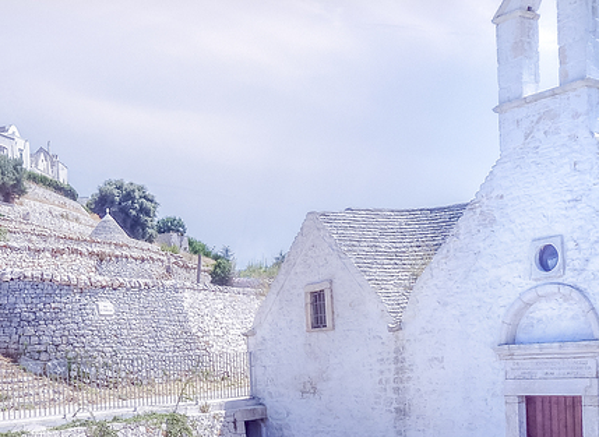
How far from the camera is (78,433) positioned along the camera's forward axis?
13.8m

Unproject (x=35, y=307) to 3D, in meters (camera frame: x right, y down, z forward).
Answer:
(-6.70, 2.26, 19.93)

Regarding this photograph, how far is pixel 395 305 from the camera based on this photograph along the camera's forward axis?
15611 mm

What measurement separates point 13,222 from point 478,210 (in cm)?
2465

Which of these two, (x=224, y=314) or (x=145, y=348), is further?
(x=224, y=314)

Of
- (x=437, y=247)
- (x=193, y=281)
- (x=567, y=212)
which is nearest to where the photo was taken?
(x=567, y=212)

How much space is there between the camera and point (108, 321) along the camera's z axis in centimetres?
2111

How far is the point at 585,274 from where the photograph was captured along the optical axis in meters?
12.7

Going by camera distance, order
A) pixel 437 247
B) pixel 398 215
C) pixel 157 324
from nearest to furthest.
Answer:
pixel 437 247, pixel 398 215, pixel 157 324

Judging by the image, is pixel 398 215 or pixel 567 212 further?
pixel 398 215

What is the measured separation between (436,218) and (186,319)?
28.3ft

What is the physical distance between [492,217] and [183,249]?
30244 millimetres

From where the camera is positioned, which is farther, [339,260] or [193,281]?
[193,281]

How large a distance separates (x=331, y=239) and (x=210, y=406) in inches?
169

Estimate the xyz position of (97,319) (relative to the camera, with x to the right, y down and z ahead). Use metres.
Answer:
(-5.31, 2.64, 20.77)

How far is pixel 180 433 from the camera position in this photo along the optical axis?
15.5 meters

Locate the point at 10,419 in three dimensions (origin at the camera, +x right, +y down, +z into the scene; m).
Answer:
(-5.09, 3.55, 13.62)

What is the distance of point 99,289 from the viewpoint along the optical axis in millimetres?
21455

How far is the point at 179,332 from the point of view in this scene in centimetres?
2337

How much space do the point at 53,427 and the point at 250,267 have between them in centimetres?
2443

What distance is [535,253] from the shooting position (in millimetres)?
13335

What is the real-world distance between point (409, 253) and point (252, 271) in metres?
20.1

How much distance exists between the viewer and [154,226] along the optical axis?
51.5 m
